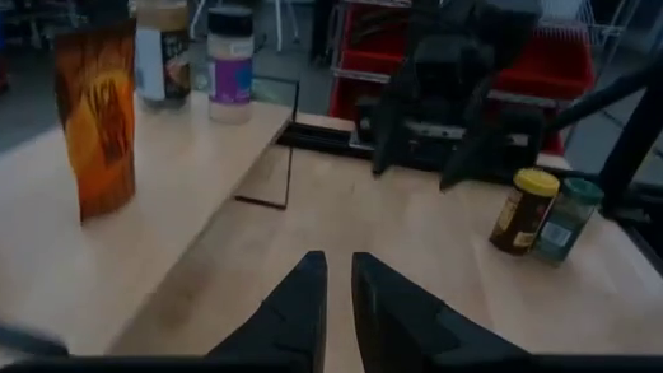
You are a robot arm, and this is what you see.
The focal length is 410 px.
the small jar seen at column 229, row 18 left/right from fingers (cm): left by 8.1
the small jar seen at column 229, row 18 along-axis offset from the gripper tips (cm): 33.4
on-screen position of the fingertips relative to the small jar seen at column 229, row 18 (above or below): below
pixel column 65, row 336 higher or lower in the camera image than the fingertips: lower
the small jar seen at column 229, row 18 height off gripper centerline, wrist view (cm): up by 8.5
